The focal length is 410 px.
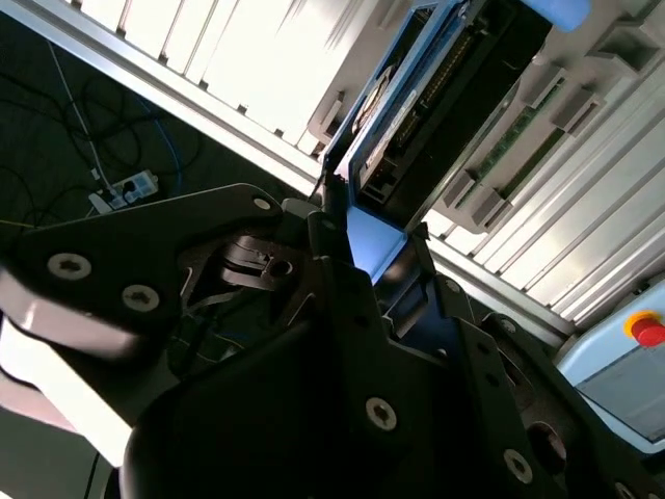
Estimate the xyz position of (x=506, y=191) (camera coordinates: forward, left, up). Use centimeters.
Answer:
(38.8, -16.6, 5.3)

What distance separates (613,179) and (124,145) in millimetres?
1250

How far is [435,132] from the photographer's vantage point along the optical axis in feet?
0.422

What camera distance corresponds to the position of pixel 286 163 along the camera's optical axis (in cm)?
40.4

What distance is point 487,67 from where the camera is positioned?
4.77 inches

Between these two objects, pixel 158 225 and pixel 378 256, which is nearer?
pixel 158 225

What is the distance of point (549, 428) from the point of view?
0.319 feet

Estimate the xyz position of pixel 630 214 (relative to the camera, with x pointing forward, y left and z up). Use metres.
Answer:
(0.409, -0.301, 0.033)

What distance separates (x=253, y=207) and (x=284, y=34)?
293mm

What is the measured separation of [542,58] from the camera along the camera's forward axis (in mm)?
340

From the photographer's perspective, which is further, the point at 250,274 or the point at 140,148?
the point at 140,148

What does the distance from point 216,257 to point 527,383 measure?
0.085 m

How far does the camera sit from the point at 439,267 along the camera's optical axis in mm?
449

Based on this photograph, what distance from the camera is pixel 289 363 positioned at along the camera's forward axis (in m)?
0.075

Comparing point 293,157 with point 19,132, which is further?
point 19,132

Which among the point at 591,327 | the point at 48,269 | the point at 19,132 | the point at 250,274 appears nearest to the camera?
the point at 48,269

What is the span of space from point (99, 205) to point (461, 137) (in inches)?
55.54

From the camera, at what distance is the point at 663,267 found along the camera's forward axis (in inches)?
17.11

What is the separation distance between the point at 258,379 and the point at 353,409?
0.056ft

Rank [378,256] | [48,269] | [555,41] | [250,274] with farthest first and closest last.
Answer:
[555,41] → [378,256] → [250,274] → [48,269]

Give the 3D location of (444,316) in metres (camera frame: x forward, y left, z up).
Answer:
(0.106, -0.029, -0.018)

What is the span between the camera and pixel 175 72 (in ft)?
1.196

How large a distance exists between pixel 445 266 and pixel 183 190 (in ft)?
3.435
